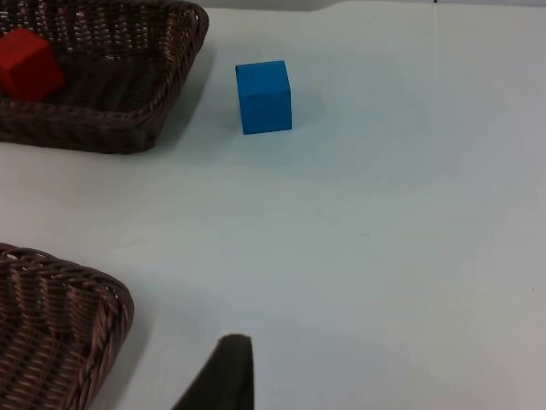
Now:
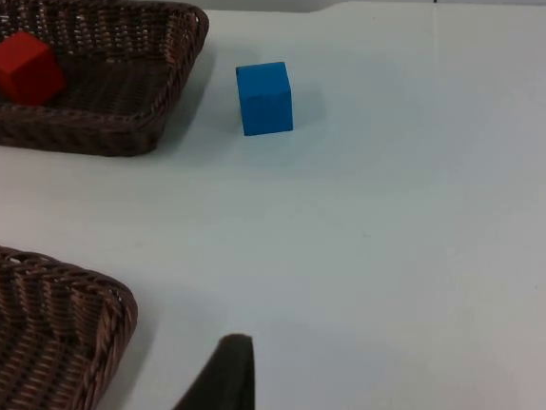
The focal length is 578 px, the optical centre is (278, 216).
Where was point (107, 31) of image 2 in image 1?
[106, 28]
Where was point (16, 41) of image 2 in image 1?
[15, 37]
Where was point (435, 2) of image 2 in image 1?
[435, 2]
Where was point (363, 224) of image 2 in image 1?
[362, 224]
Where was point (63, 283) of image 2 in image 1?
[59, 279]
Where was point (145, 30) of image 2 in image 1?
[144, 28]
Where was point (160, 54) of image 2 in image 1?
[159, 52]
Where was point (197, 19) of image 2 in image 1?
[197, 17]
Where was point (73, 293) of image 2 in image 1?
[70, 290]
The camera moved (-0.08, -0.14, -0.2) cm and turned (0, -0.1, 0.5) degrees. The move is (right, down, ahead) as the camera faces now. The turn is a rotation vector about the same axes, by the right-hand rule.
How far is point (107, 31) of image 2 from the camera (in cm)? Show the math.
Match in image 1: (106, 28)
Lens distortion: small
With the camera's turn undone = (106, 28) rotated by (0, 0.1, -0.5) degrees = (105, 30)
Disparity in x = 105 − 107 = -2 px, too small to triangulate
Depth by eye ≈ 63.6 cm
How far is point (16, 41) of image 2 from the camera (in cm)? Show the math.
Match in image 1: (15, 37)
Lens distortion: small
With the camera's turn undone = (15, 37) rotated by (0, 0.1, -0.5) degrees = (15, 39)
Disparity in y = 39 − 41 = -2 px, too small to triangulate
Depth by eye ≈ 58.3 cm
